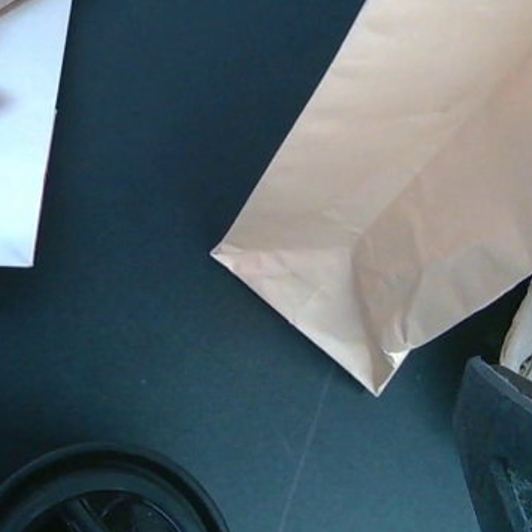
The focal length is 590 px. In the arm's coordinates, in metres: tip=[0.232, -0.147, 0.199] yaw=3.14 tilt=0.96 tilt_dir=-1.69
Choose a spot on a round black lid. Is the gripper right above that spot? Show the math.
Round black lid: pixel (90, 507)
Spot straight below the gripper: (141, 453)
Gap right in the picture: about -0.015 m
Gap up in the picture: about -0.016 m
Picture right, in the arm's axes = (cos(yaw), sin(yaw)) = (cos(3.14), sin(3.14)) = (-1.000, 0.002)
Picture up, in the arm's axes = (-sin(yaw), cos(yaw)) = (-0.002, -1.000)
Move = gap right * picture right + gap up * picture up = -0.015 * (-1.000, 0.002) + (-0.016) * (-0.002, -1.000) = (0.015, 0.016) m
Target = tip + move = (0.232, -0.147) + (0.015, 0.016) = (0.247, -0.131) m
Distance to move = sqrt(0.015^2 + 0.016^2) = 0.022 m
Lined up (within 0.02 m)? 0.022 >= 0.02, so no
